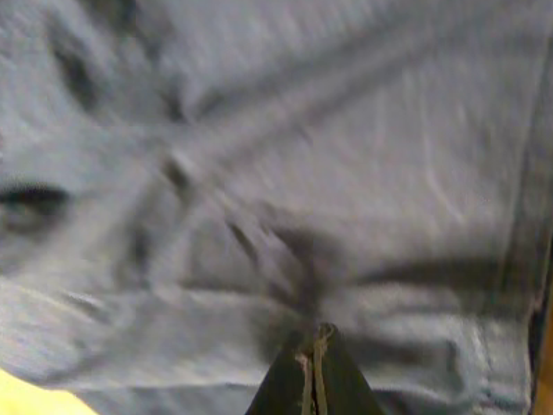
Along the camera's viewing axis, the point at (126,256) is 243 mm out.
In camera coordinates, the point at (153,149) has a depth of 230 mm.
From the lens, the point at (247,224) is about 206 mm away.
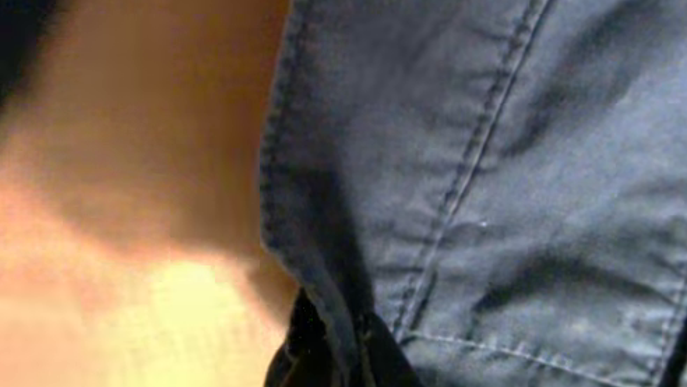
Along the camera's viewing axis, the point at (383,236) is 107 mm out.
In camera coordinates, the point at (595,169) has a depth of 110 mm.
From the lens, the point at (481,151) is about 103 mm away.
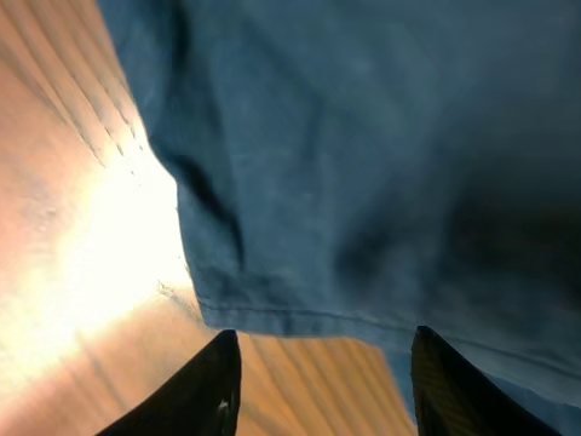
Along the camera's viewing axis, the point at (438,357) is 73 mm out.
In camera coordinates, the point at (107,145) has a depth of 156 mm.
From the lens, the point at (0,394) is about 217 mm away.
